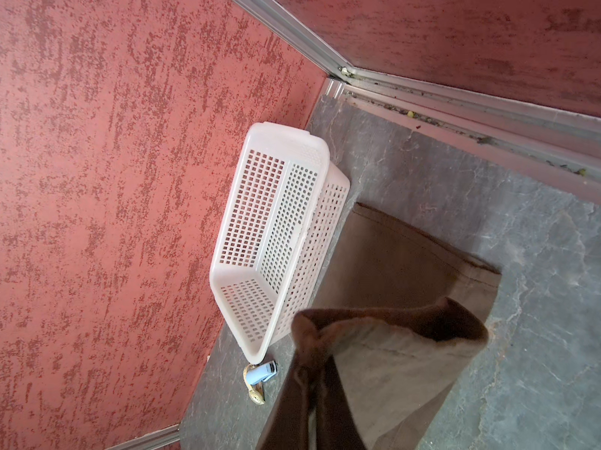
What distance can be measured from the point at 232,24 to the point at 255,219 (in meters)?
0.342

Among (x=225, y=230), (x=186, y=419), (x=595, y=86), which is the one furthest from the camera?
(x=186, y=419)

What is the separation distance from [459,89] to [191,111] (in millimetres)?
436

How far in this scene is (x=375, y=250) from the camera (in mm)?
373

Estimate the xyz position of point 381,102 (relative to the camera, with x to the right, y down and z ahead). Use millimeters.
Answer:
(141, -199, 430)

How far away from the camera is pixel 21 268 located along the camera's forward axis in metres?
0.443

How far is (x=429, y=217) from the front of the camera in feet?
1.060

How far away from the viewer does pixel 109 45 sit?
1.188ft

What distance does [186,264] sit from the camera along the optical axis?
0.606 meters

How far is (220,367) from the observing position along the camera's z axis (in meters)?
0.721

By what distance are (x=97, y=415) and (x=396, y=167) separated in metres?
0.954

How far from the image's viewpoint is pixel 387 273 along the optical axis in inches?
14.03

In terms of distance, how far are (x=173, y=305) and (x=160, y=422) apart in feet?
1.682

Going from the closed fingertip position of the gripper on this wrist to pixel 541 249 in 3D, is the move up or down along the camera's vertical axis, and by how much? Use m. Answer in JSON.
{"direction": "up", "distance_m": 0.026}

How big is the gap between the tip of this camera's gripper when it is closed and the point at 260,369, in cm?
48.2

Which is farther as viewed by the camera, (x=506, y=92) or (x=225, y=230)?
(x=225, y=230)

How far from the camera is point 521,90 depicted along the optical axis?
27.9 cm

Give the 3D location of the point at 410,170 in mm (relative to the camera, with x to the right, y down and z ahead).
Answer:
(155, -72, 349)

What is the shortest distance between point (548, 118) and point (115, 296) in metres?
0.777

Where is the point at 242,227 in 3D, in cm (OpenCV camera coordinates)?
(-12.8, 0.5, 57.3)

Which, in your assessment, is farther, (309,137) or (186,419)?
(186,419)

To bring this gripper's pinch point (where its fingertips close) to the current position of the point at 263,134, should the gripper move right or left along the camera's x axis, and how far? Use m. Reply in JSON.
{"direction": "left", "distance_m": 0.072}

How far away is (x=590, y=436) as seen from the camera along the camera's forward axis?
0.668 feet

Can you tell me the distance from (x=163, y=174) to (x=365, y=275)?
0.403 metres

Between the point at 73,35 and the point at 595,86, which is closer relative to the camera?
the point at 595,86

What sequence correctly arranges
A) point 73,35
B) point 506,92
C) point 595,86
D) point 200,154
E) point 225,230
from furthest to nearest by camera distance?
1. point 225,230
2. point 200,154
3. point 73,35
4. point 506,92
5. point 595,86

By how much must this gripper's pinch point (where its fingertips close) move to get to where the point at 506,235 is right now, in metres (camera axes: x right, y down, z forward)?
(0.215, -0.038, 0.164)
